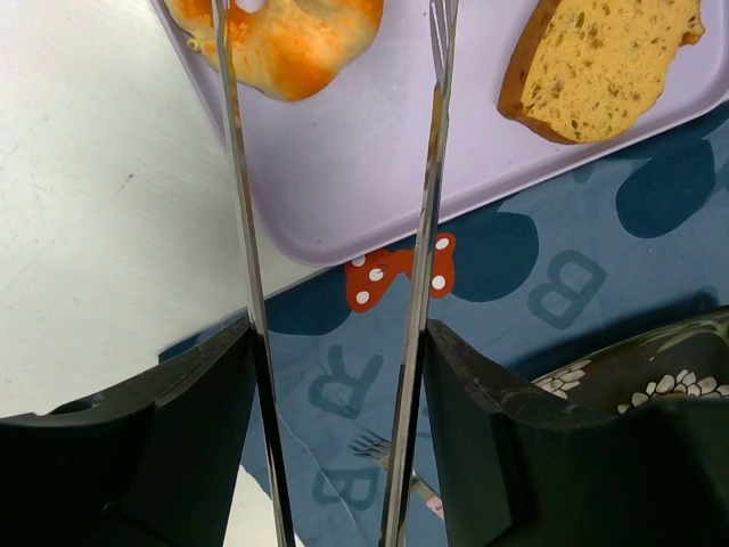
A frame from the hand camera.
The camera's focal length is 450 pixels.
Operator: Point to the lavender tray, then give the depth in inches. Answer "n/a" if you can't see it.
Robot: 342,171, 11 inches
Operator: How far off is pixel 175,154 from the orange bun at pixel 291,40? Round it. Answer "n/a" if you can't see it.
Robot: Approximately 4 inches
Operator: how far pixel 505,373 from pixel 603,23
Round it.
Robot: Approximately 9 inches
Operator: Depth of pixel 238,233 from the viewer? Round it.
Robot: Approximately 11 inches
